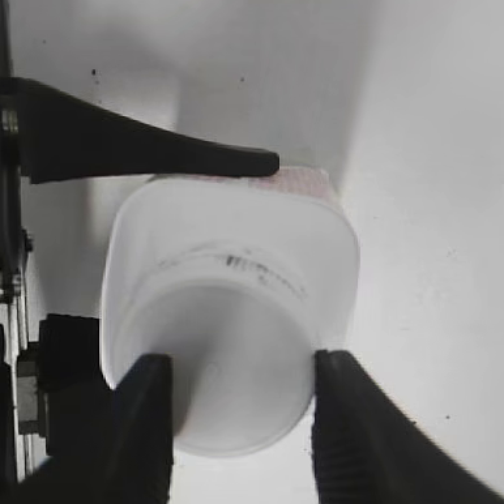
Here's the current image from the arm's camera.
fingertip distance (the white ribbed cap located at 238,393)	0.003 m
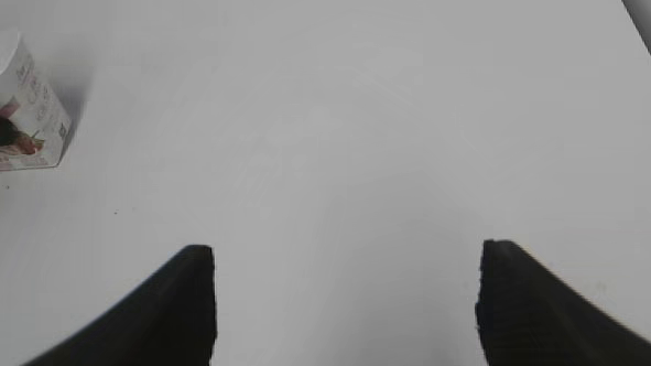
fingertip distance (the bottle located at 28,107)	0.365 m
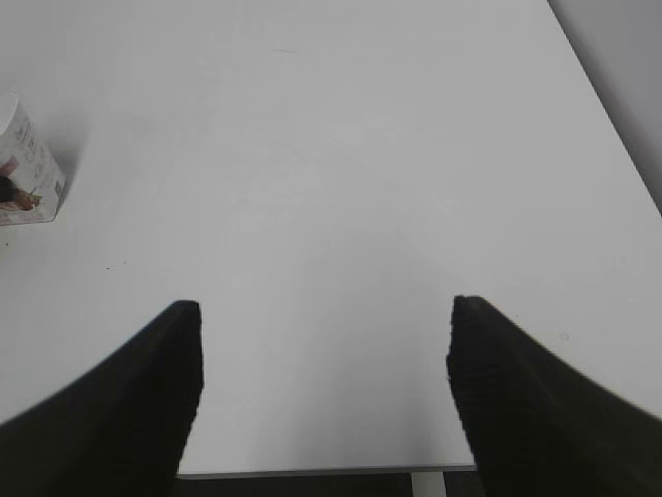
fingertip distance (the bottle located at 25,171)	0.366 m
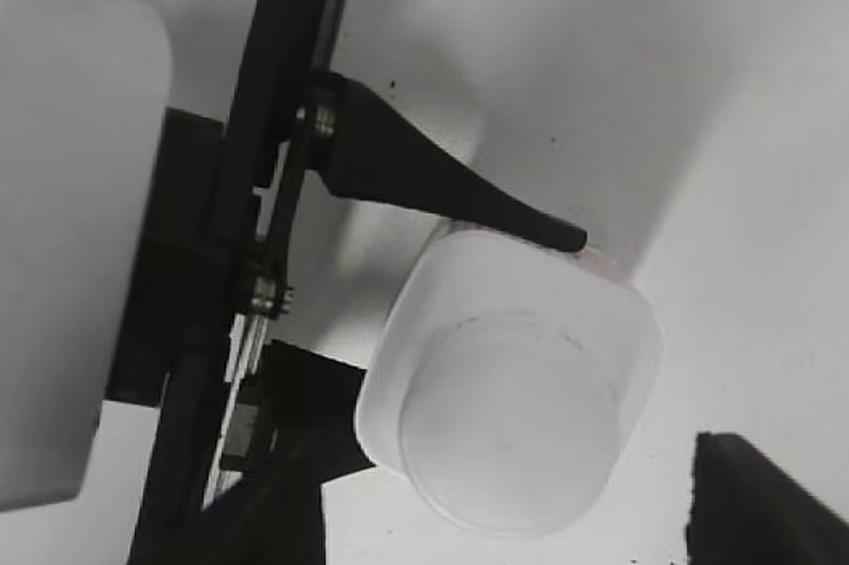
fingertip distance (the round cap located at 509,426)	0.016 m
